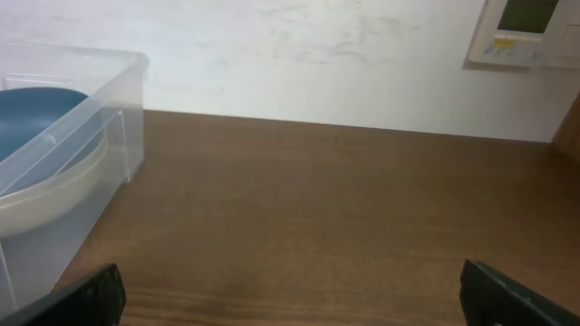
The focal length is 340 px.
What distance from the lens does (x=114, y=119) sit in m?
0.345

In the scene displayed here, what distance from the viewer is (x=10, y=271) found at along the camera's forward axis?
0.218 m

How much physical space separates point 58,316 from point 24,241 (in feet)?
0.690

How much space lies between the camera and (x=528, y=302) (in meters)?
0.068

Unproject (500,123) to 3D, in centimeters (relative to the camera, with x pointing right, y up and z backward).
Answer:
(40.2, 7.6, -64.4)

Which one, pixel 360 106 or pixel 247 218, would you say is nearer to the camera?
pixel 247 218

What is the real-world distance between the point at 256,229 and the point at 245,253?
3.7 cm

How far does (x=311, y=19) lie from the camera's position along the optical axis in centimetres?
54.5

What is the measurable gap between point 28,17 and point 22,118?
25.3 cm

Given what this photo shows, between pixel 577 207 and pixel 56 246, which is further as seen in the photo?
pixel 577 207

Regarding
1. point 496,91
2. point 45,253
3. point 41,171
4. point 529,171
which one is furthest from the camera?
point 496,91

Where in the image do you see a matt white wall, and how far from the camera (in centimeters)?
[267, 36], 55.7 centimeters

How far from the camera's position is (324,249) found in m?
0.347

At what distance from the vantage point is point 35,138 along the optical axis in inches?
8.46

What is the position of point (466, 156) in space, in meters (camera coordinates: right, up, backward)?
(0.302, 0.012, -0.574)

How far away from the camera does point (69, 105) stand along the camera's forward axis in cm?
39.1

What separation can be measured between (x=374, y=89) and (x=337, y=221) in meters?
0.311

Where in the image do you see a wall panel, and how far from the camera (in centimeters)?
(526, 24), 54.7 centimeters

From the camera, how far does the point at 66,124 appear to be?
0.803 feet
